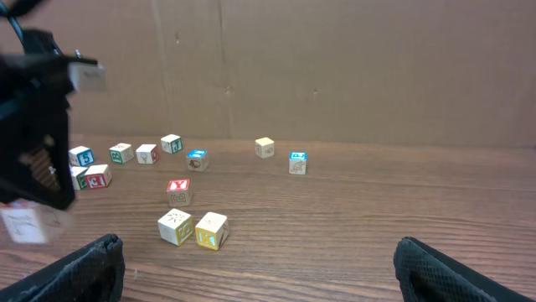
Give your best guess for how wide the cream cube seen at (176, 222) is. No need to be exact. Probably around 0.04m.
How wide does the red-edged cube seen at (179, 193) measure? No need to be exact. The red-edged cube seen at (179, 193): about 0.03m.
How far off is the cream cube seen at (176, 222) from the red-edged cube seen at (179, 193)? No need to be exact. It comes to 0.08m.
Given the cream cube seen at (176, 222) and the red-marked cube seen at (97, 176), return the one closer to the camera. It's the cream cube.
